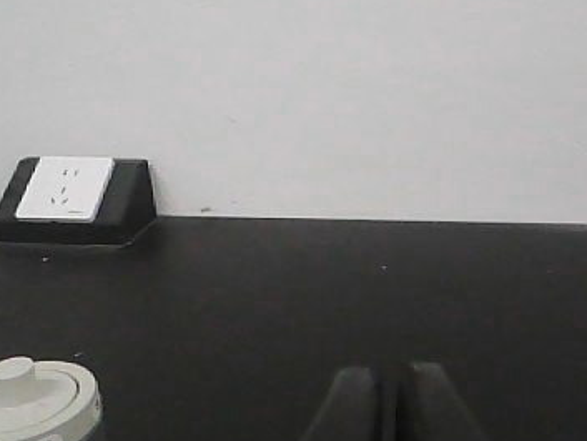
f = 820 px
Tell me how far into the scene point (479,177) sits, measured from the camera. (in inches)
34.7 in.
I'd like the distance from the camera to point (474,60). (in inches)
32.9 in.
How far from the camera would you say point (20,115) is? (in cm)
97.1 cm.
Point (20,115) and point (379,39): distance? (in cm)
42.1 cm.
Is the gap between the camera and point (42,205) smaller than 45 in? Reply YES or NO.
YES.
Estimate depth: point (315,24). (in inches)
33.7 in.
